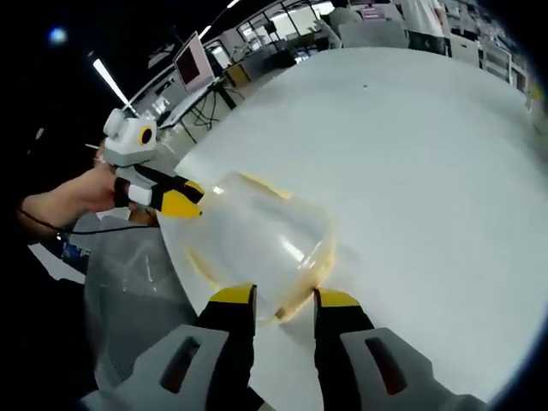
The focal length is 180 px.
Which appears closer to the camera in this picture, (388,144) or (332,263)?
(332,263)

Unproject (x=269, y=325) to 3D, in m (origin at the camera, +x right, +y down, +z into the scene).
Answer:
(-0.013, 0.133, 0.175)

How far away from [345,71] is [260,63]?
453.2 cm

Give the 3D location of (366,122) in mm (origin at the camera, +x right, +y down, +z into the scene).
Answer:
(153, -155, 276)

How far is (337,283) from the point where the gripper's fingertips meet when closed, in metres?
0.069

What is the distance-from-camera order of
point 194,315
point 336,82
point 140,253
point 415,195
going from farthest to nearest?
1. point 336,82
2. point 140,253
3. point 194,315
4. point 415,195

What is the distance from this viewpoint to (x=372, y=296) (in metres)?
0.148

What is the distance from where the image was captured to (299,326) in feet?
0.533

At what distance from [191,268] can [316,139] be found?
0.316m

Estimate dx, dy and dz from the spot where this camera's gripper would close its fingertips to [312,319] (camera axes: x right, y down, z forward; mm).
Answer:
(22, 60, 33)

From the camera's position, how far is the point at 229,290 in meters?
0.096

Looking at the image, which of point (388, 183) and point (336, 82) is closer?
point (388, 183)

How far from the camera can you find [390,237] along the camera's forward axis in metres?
0.170

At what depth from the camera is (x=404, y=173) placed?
19.7 cm

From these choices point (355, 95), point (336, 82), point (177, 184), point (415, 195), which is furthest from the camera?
point (336, 82)

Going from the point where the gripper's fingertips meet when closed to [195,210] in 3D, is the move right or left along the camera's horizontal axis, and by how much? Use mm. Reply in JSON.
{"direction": "left", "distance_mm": 110}

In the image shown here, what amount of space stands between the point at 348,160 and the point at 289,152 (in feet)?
0.370

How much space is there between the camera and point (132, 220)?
2.009ft

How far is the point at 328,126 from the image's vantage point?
1.030 ft

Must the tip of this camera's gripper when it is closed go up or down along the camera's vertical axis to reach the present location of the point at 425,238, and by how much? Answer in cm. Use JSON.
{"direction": "up", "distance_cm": 2.3}

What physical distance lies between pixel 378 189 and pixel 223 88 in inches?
34.22

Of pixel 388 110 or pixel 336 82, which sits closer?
pixel 388 110

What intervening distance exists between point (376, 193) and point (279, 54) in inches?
198.00

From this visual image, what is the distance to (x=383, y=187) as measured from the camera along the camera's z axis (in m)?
0.203

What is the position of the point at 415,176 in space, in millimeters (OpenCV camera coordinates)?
(175, -41, 187)

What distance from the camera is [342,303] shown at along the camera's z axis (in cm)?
8.4

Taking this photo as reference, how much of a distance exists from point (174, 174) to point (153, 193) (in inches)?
3.11
